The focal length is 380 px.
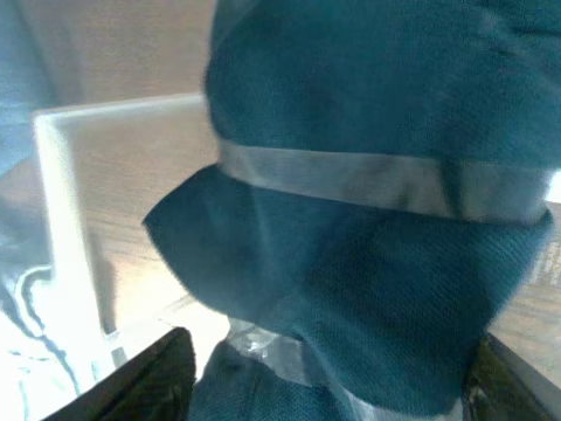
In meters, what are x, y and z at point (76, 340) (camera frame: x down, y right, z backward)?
(0.100, -0.156, -0.301)

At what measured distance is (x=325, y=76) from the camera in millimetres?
105

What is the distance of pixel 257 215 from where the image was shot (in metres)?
0.117

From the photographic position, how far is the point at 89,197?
0.278 metres

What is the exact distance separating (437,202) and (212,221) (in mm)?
68

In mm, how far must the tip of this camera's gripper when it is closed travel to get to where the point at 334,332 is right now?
8

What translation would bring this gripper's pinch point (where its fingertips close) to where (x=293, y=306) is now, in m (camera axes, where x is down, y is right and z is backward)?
(-0.008, -0.003, -0.011)

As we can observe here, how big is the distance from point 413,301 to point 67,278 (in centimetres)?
29.0

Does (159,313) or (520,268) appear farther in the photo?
(159,313)

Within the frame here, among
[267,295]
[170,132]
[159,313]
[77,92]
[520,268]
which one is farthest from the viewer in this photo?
[159,313]

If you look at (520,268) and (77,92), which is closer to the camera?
(520,268)

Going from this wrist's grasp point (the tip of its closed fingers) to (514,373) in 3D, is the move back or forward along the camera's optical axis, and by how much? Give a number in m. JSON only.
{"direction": "back", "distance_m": 0.030}

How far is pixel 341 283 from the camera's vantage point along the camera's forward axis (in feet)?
0.330

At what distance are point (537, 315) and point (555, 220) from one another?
1.76 inches

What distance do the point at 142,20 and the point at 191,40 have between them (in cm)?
3.5

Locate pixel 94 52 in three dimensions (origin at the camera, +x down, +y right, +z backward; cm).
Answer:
(-9.8, -11.4, -24.1)

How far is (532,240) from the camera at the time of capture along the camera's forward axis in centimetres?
8.9

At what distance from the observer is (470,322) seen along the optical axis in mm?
86

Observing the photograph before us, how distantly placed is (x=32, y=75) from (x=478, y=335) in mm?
288

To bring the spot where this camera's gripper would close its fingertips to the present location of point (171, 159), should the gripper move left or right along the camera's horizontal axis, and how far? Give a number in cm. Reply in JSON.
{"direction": "left", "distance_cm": 7.2}

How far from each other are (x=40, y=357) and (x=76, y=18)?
249mm

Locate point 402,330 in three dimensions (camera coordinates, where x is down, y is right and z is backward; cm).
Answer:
(2.9, 3.0, -9.0)

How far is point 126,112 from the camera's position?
0.241m

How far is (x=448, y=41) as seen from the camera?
0.096 meters

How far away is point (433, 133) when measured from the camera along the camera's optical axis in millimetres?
98

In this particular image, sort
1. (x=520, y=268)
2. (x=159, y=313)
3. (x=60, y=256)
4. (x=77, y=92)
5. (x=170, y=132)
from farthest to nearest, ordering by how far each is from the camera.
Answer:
(x=60, y=256), (x=159, y=313), (x=77, y=92), (x=170, y=132), (x=520, y=268)

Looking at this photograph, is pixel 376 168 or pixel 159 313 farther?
pixel 159 313
